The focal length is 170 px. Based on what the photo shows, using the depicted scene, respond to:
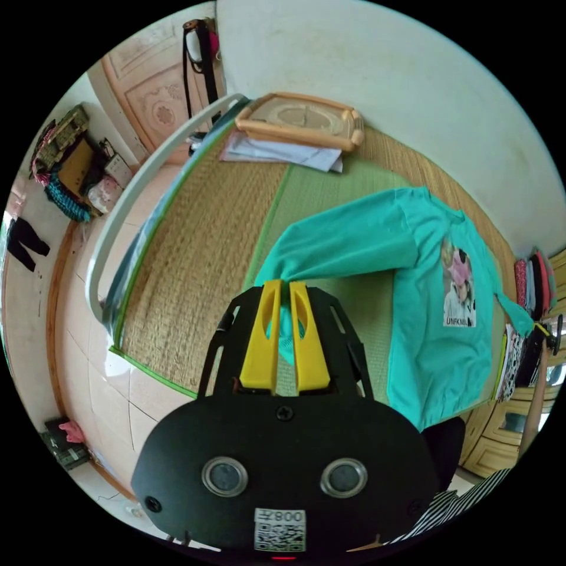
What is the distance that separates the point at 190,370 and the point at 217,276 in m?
0.179

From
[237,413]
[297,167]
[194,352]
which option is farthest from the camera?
[297,167]

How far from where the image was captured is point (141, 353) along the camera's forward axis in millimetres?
238

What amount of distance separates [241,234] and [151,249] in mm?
204

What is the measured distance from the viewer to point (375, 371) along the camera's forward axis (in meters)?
0.265

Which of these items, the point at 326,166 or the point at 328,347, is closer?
the point at 328,347

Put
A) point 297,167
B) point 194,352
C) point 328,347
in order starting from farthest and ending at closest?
point 297,167 > point 194,352 > point 328,347

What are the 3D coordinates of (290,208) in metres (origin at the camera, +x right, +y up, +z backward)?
(0.013, 0.169, -0.328)

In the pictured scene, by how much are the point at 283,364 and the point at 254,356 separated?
0.643ft

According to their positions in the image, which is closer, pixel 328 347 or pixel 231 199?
pixel 328 347

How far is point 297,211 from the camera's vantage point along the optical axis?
32.8 cm

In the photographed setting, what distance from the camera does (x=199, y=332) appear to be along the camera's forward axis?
0.263 m

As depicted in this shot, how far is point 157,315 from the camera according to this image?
259mm

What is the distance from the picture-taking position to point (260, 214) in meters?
0.321

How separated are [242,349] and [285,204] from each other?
0.329 m

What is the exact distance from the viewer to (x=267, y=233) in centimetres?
31.1

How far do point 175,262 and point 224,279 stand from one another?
113 mm

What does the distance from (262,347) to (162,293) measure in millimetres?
298

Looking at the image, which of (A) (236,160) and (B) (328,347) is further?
(A) (236,160)

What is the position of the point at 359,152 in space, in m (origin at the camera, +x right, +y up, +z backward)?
(0.240, 0.435, -0.392)

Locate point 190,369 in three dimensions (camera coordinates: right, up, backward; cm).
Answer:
(-16.7, -14.5, -24.6)

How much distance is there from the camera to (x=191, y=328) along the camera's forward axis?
0.263 metres

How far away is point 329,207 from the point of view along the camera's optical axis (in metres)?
0.339
